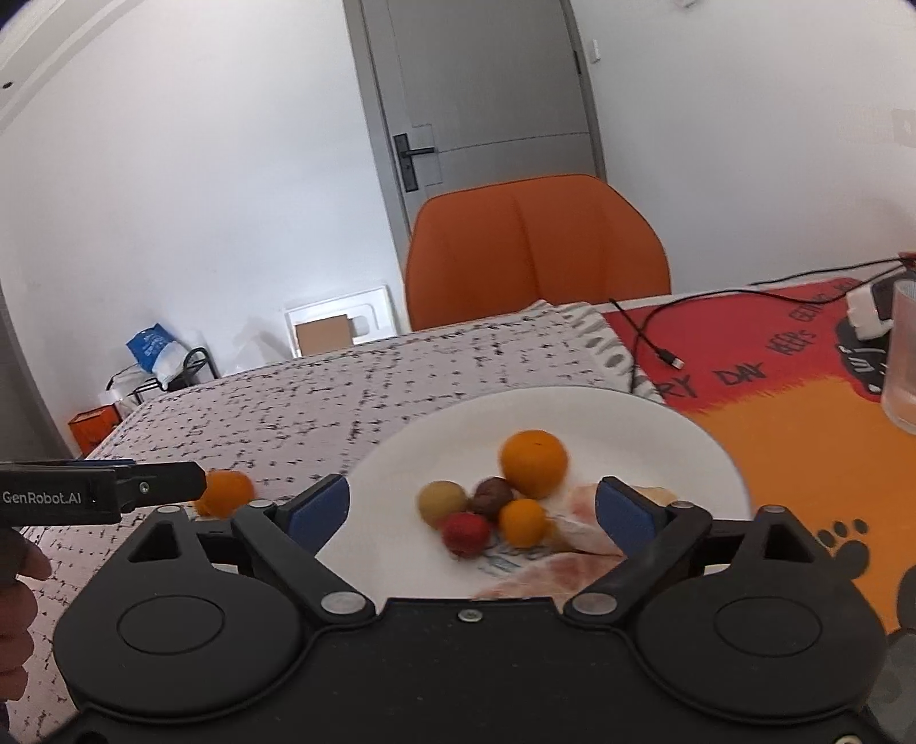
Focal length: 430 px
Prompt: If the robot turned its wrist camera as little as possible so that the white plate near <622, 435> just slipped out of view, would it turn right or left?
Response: left

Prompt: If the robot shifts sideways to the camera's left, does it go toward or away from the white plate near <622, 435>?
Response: away from

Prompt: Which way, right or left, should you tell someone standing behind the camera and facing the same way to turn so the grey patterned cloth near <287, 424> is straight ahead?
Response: left

